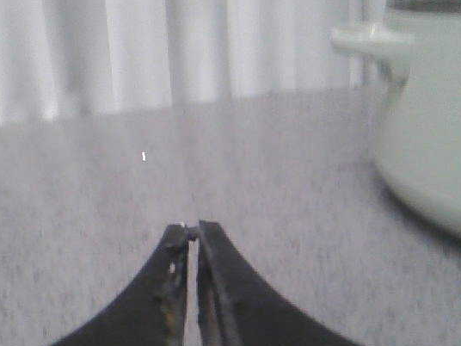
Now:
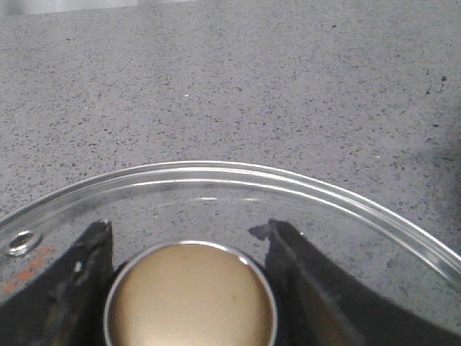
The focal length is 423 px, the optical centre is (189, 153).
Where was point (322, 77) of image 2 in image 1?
[298, 133]
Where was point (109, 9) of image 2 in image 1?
[152, 107]
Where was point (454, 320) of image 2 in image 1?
on the gripper
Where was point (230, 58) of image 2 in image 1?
[237, 127]
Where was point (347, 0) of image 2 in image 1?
[318, 94]
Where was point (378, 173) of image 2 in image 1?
[327, 171]
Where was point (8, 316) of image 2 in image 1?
on the gripper
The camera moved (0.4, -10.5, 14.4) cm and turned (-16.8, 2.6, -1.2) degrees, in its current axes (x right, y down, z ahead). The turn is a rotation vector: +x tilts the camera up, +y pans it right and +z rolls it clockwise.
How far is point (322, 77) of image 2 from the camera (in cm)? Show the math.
Match in image 1: (298, 133)
Lens distortion: small
With the camera's turn undone = (298, 133) rotated by (16.8, -2.6, 1.2) degrees = (285, 6)
Disparity in y = 6 - 77 = -71 px
Pixels from centre = 6 - 153 = -147 px
Depth = (focal length · move down - pixels from centre · move ahead) / disparity = (423 · (-10.5) - (-147) · 14.4) / (-71) = (-4441.5 - (-2116.8)) / (-71) = -2324.7 / (-71) = 32.7 cm
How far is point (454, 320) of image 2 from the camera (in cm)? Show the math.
Match in image 1: it moves with the camera, so can't triangulate
Estimated depth ≈ 6.9 cm
